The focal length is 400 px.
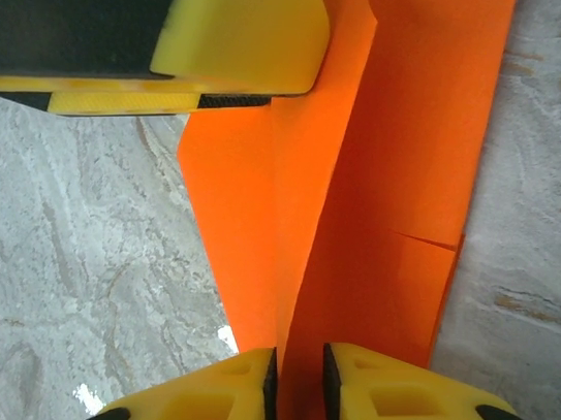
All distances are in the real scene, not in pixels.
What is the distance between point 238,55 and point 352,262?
0.056 m

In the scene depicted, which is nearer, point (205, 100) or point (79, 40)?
point (79, 40)

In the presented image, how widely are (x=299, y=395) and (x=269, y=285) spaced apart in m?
0.030

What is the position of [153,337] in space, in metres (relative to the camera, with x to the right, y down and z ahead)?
(-0.040, 0.040, 0.128)

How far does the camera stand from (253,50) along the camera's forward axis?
0.065m

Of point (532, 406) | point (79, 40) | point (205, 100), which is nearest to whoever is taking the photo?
point (79, 40)

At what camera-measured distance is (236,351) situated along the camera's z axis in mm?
112

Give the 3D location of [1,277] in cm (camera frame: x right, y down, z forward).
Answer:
(-12.0, 2.9, 17.7)

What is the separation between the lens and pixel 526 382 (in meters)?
0.077

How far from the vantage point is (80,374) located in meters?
0.141

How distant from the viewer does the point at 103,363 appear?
0.136 m

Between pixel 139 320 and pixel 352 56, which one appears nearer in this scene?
pixel 352 56

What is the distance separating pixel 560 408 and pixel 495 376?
12mm

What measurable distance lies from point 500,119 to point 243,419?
3.20 inches

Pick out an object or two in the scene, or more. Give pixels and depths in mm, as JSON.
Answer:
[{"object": "paper", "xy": [409, 169], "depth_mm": 95}]

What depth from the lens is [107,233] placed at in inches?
5.82

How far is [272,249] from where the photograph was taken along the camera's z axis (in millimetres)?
111

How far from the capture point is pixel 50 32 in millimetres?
49
